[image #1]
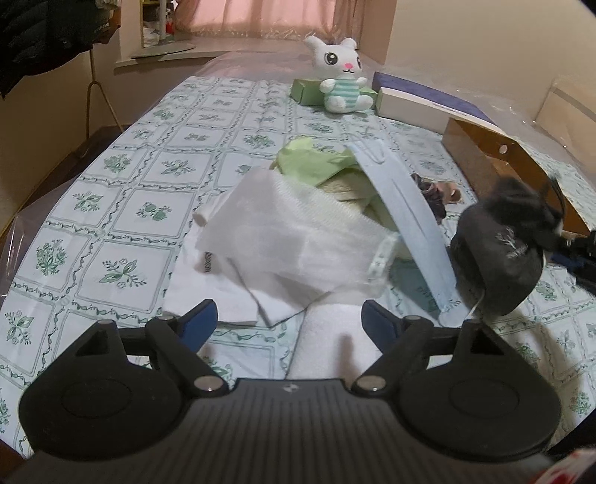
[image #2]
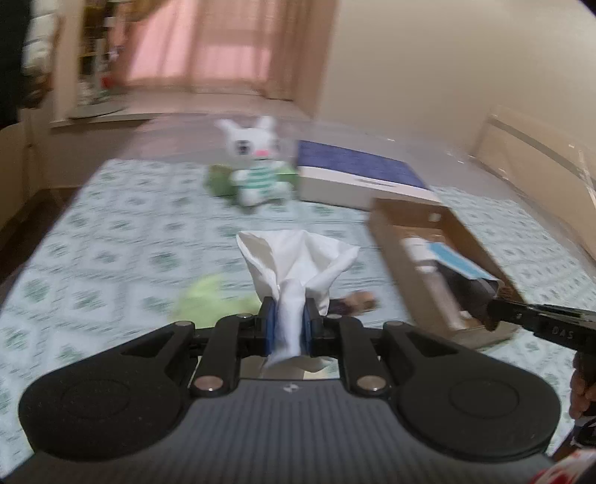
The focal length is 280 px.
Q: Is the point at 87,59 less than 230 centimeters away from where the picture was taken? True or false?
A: True
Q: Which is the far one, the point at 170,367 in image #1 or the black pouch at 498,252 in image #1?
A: The black pouch at 498,252 in image #1
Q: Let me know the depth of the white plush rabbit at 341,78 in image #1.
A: 50.0 centimeters
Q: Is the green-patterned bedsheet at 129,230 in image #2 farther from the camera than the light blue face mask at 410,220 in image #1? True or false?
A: True
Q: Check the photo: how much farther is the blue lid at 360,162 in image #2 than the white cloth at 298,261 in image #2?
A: 56.4 centimeters
